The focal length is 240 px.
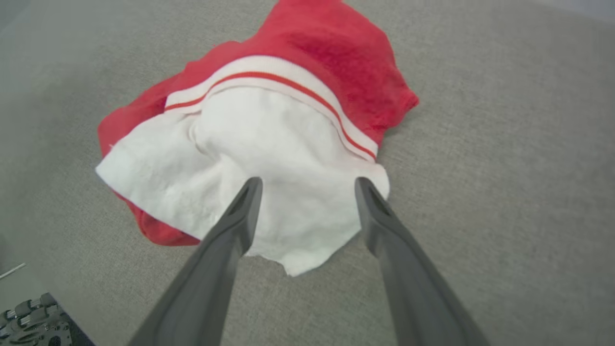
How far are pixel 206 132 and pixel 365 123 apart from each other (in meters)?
0.09

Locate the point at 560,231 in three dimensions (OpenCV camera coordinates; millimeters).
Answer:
(163, 39, 142)

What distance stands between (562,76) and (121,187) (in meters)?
0.33

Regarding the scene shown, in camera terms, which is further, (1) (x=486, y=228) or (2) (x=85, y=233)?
(2) (x=85, y=233)

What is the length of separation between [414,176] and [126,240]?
22.4cm

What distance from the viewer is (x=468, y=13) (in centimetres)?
22.9

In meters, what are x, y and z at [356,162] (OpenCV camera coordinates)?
(0.027, -0.005, 0.128)

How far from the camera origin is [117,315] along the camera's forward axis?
0.534 ft

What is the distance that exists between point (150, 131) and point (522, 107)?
0.26 metres

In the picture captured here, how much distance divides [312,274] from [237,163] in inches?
3.53

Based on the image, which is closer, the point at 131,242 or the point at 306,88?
the point at 306,88

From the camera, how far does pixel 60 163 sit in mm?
213

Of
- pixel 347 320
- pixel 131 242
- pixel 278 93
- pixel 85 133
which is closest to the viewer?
pixel 278 93

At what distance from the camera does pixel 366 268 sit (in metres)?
0.15

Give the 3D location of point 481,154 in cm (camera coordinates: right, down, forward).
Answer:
(12.5, -1.2, 16.5)

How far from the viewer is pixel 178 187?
0.11 m

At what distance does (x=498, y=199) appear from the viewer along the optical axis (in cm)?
15.3

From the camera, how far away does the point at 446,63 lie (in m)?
0.20

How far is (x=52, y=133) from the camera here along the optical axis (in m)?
0.23

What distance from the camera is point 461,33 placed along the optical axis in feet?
0.70

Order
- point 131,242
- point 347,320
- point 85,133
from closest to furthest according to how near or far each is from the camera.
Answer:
point 347,320
point 131,242
point 85,133
